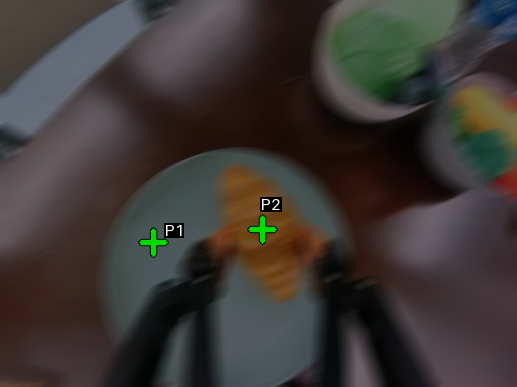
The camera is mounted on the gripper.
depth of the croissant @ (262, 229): 0.157 metres
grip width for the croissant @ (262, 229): 0.063 metres
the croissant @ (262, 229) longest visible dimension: 0.136 metres
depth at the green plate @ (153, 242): 0.207 metres
